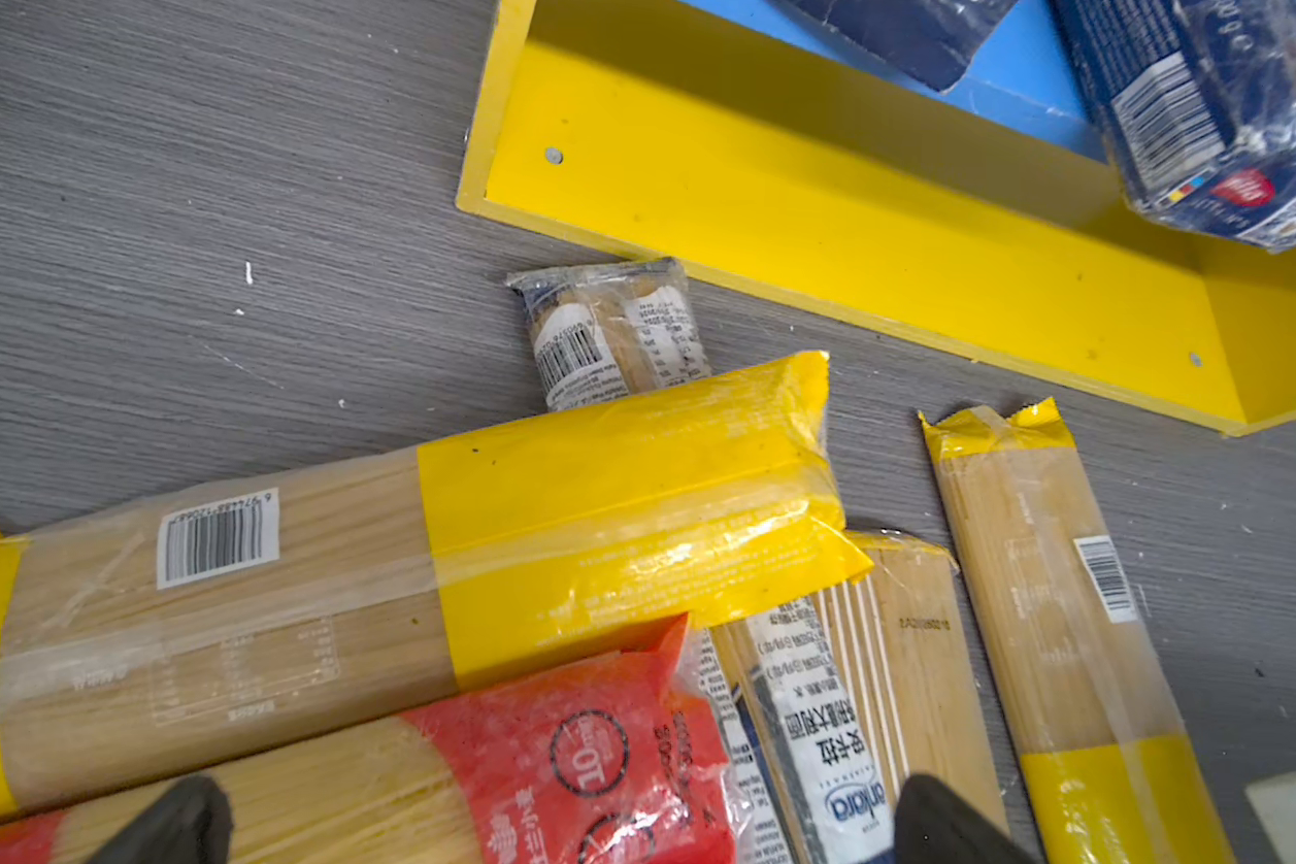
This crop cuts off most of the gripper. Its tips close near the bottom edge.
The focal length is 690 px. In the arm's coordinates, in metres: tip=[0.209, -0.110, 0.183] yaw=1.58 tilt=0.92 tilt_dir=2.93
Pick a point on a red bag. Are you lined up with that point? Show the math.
Red bag: at (392, 829)
Spot straight below the gripper: (435, 792)
Gap right in the image ≈ -0.010 m
Gap up in the image ≈ -0.009 m
Image right, in the arm's axes = (cos(yaw), sin(yaw)) = (cos(1.58), sin(1.58)) = (-0.009, 1.000)
Image up, in the arm's axes = (-sin(yaw), cos(yaw)) = (-1.000, -0.009)
Move = gap right · image right + gap up · image up = -0.010 · (-0.009, 1.000) + (-0.009) · (-1.000, -0.009) = (0.009, -0.010) m
Target = tip + move = (0.209, -0.110) + (0.009, -0.010) = (0.218, -0.120) m
Distance to move = √(0.009² + (-0.010)²) = 0.013 m
Lined up (within 0.02 m)? 0.013 < 0.02, so yes
